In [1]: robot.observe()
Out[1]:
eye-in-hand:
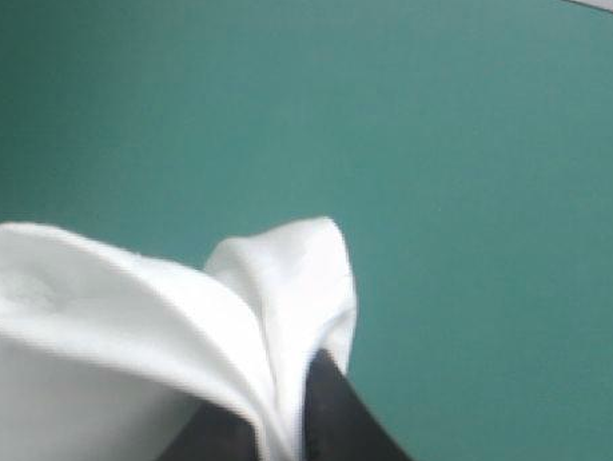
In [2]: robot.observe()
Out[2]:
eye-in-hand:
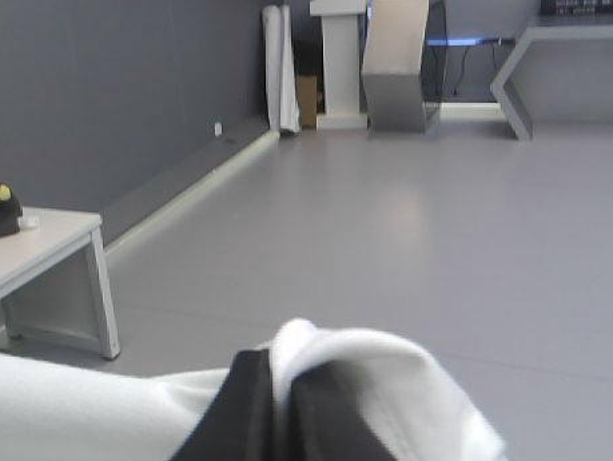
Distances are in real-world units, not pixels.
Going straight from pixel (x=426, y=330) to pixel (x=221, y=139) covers 273 centimeters.
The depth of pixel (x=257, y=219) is 373 centimeters.
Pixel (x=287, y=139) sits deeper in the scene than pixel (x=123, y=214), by 165 centimeters.
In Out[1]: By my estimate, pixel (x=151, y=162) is 29 centimeters from the camera.
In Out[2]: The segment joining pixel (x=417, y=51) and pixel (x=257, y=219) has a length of 206 centimeters.
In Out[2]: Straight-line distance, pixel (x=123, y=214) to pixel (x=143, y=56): 91 centimeters.
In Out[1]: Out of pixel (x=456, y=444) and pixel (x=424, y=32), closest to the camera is pixel (x=456, y=444).
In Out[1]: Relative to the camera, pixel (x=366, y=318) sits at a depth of 28 centimeters.
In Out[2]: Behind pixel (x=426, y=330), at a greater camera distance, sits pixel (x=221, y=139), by 226 centimeters.
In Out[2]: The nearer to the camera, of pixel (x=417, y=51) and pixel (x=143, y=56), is pixel (x=143, y=56).
